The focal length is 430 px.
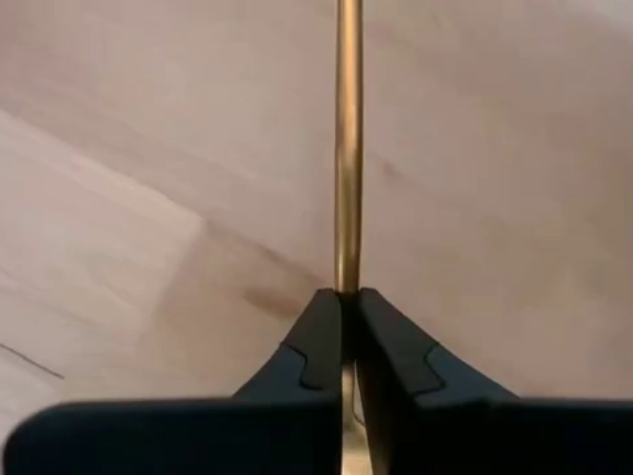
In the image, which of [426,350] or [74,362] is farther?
[74,362]

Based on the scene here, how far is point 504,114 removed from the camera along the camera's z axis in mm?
156

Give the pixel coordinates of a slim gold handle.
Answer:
(347, 145)

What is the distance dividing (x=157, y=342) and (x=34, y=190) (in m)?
0.069

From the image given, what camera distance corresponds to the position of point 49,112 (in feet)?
0.495

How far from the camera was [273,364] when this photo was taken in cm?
6.5

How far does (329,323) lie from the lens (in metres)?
0.080

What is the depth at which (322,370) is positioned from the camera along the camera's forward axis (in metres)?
0.064

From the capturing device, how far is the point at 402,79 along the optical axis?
15.6 cm

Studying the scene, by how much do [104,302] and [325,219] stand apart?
0.266 ft

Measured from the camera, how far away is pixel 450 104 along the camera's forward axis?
15.6 cm

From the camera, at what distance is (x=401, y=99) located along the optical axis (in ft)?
0.511

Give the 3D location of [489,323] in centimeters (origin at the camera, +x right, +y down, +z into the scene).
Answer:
(6.0, 3.0, 14.9)

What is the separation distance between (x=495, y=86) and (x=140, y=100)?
0.129m

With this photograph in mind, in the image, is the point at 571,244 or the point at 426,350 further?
the point at 571,244

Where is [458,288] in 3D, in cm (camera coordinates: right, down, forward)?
(4.9, 1.8, 14.9)

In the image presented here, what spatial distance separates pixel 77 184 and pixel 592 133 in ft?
0.610
